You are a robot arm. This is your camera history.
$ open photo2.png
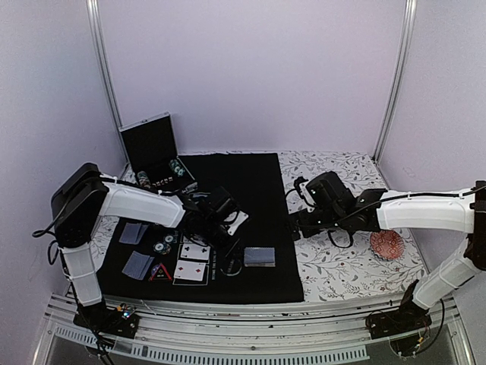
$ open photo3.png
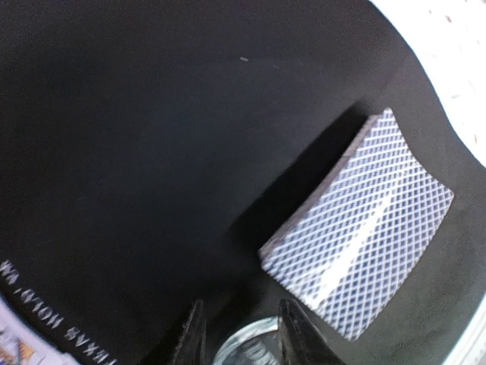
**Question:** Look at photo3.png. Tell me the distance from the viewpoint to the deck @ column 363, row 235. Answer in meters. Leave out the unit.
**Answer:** 0.098

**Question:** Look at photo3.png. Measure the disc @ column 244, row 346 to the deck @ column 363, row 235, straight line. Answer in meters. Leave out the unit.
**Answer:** 0.073

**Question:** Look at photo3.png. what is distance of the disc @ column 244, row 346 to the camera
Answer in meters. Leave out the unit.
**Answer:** 0.102

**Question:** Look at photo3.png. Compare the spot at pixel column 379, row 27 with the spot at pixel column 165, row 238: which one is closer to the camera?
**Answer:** spot at pixel column 165, row 238

